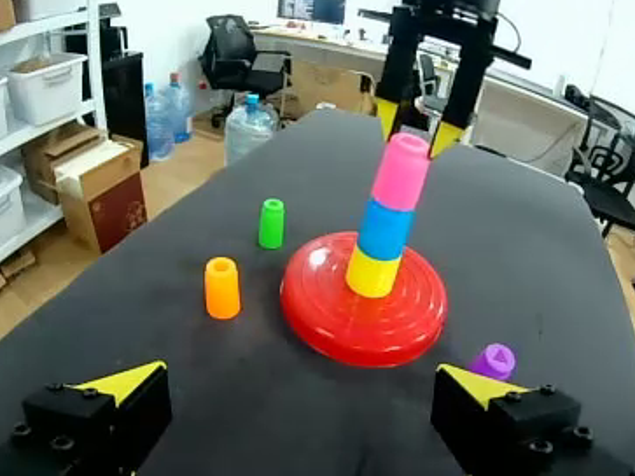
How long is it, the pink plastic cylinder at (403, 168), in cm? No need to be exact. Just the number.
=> 6
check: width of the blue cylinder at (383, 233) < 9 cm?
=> Yes
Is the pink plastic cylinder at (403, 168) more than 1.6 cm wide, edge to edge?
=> Yes
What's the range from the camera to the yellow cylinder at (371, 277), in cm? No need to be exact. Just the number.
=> 34
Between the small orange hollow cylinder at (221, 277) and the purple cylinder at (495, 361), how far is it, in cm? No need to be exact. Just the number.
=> 25
